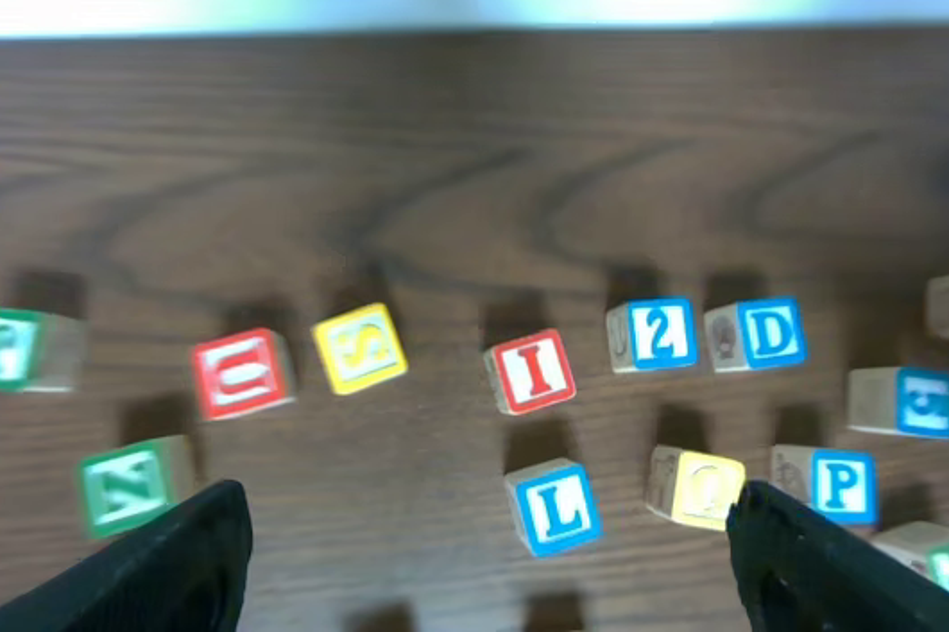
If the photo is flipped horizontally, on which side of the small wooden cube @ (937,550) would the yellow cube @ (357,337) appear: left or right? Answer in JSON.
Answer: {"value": "right"}
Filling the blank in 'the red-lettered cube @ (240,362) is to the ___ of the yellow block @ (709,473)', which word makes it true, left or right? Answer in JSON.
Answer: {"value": "left"}
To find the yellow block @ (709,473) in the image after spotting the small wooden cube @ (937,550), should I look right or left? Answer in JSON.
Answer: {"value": "left"}
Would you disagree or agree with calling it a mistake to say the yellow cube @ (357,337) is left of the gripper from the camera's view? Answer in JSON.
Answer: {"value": "disagree"}
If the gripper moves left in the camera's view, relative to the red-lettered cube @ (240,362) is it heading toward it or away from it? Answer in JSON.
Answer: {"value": "toward it"}
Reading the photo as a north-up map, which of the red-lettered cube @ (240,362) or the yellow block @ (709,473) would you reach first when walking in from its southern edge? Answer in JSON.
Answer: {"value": "the yellow block"}
